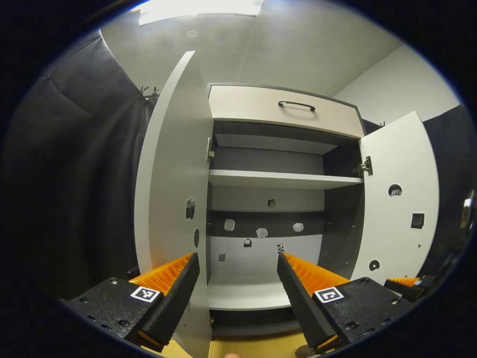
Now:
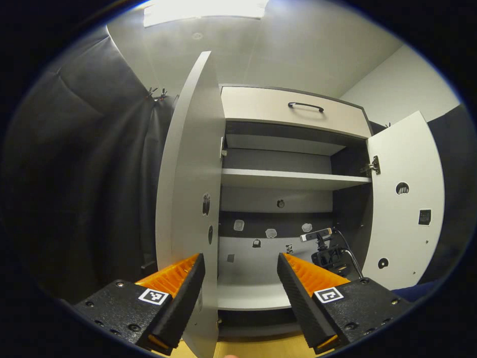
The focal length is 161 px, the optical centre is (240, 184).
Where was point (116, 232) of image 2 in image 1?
[109, 233]
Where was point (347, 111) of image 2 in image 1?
[340, 110]
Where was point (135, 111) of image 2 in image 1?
[126, 111]
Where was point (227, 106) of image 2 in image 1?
[215, 106]
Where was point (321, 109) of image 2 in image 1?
[312, 108]
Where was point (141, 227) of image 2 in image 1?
[133, 228]
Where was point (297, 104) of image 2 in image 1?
[287, 103]
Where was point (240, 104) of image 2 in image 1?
[229, 104]
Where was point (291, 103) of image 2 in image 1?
[282, 102]
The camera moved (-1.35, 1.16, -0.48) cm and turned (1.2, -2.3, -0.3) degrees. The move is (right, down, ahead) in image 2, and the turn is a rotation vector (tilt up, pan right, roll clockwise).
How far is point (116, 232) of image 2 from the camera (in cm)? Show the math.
In image 1: (109, 233)
Lens distortion: too large to triangulate
Depth ≈ 50.7 cm
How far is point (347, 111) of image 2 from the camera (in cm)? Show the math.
In image 1: (340, 110)
Lens distortion: too large to triangulate
Depth ≈ 40.8 cm
